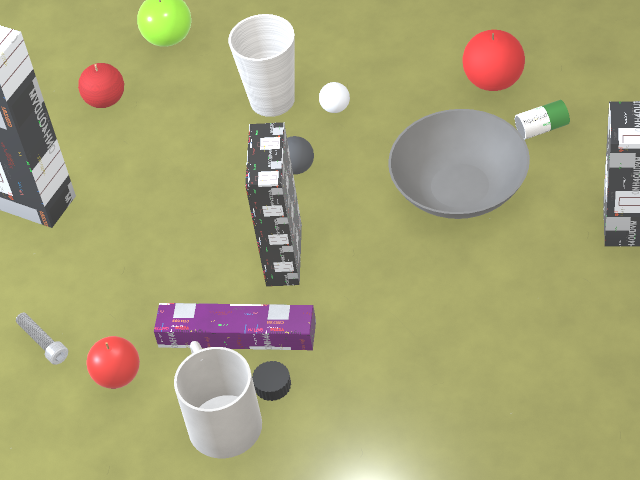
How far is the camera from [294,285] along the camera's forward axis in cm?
191.1

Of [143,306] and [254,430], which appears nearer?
[254,430]

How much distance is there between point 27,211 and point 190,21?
1.196ft

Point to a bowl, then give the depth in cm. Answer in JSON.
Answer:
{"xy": [459, 163], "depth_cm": 200.1}

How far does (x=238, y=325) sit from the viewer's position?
1.840 metres

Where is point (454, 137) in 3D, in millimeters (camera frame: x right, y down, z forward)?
(168, -128, 2006)

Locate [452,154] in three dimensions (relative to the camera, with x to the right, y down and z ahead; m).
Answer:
(0.166, -0.107, 2.007)

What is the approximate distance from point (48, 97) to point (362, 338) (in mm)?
596

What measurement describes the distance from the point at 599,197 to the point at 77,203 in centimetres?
65.1

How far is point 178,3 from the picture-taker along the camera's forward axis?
2.156 meters

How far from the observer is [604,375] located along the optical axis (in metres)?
1.787

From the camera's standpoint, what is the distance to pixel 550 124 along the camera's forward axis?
6.574 feet

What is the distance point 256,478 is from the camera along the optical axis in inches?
68.82

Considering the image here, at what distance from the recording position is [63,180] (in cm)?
199.6

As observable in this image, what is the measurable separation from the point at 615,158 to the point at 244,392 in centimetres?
48.5

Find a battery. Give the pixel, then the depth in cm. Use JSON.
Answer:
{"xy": [542, 119], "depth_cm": 199.9}

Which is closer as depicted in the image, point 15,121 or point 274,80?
point 15,121

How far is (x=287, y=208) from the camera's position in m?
1.817

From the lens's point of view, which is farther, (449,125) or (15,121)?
(449,125)
